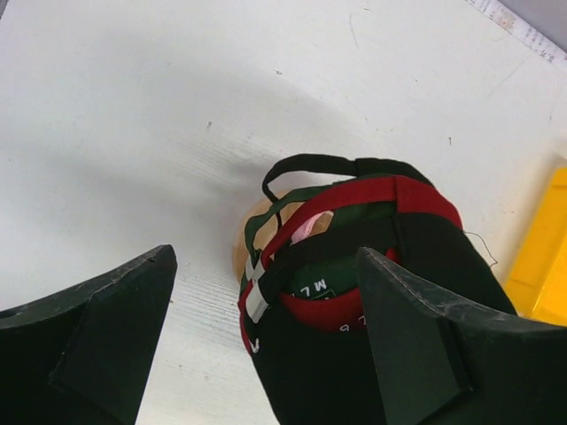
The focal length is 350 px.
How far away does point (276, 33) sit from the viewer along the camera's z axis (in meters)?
0.395

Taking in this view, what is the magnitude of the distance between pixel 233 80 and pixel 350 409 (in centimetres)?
33.9

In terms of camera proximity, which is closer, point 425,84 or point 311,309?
point 311,309

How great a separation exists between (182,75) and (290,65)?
0.402ft

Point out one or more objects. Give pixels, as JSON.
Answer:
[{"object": "wooden stand", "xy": [240, 254]}]

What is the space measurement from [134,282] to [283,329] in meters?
0.125

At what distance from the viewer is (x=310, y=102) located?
1.354 ft

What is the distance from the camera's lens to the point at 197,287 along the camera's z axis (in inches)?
15.86

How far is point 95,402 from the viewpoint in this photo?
0.286 ft

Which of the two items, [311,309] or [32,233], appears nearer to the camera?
[311,309]

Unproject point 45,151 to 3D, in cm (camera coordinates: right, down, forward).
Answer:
(-23.6, -6.5, 35.1)

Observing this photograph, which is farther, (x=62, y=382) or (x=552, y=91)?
(x=552, y=91)

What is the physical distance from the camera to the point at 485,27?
1.512 ft

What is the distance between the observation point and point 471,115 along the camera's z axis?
0.469 meters

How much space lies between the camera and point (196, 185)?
1.282 ft

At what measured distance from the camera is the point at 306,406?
7.89 inches

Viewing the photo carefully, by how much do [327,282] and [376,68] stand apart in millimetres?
331

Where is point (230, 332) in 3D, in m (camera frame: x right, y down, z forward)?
(-0.055, 0.141, 0.418)
